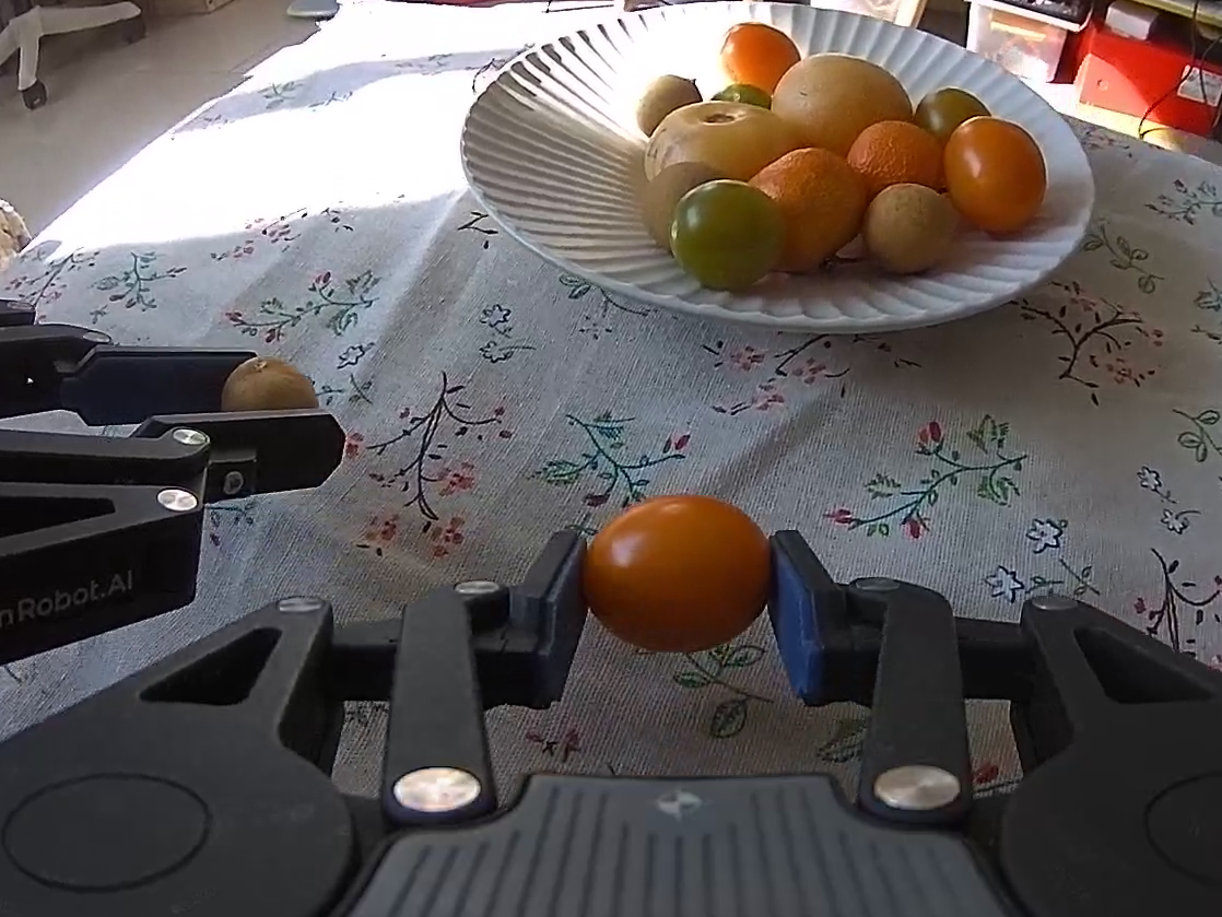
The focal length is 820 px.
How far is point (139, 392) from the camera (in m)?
0.16
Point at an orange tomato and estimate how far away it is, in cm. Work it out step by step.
Location: (679, 575)
Edge pixels: (678, 494), (678, 653)
Size in pixels = 653 - 494 = 159 px
Physical size ≈ 2.5 cm
Distance = focal length · physical size / size in pixels = 820 · 2.5 / 159 = 12.9 cm
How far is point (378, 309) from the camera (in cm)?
24.3
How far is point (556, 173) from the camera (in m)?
0.26
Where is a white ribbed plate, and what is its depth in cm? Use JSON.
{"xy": [551, 147], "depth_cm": 26.7}
